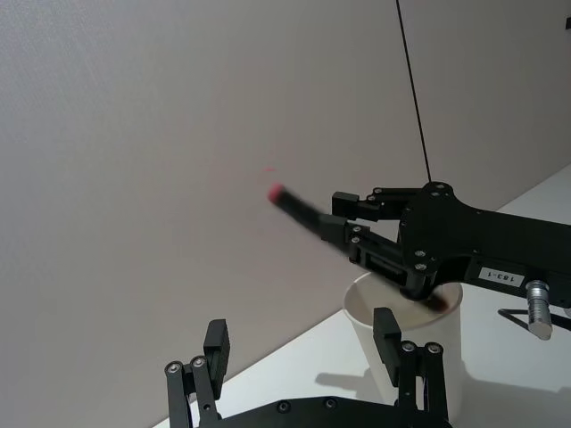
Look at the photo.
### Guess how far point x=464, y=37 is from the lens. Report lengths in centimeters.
Roughly 50.0 cm from the viewpoint.

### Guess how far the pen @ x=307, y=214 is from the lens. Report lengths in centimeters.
It's roughly 22.5 cm from the lens.

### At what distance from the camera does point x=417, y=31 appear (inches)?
Point x=417, y=31 sits about 18.1 in away.

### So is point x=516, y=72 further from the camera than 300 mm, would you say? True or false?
true

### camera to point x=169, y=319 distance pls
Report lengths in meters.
I'd say 0.364 m.

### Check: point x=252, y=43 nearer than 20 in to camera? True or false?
true

